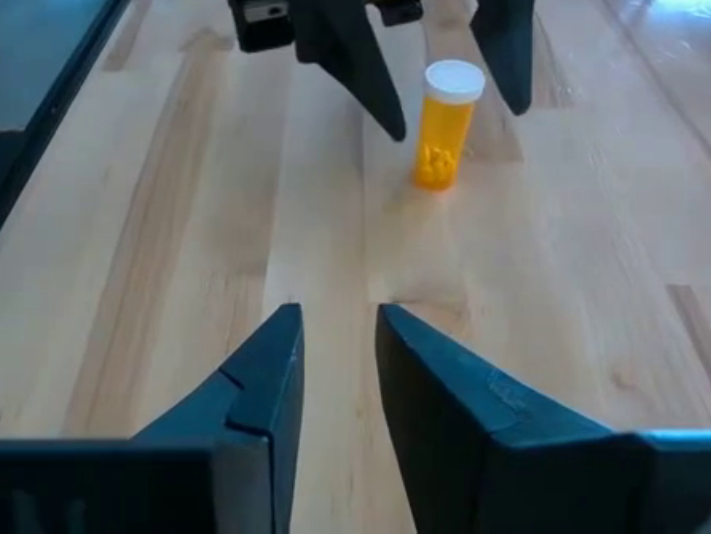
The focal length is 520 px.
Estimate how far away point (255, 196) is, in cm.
27.2
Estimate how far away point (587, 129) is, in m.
0.294
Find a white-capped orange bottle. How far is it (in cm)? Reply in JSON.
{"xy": [455, 78], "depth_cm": 22.5}
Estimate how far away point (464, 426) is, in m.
0.064
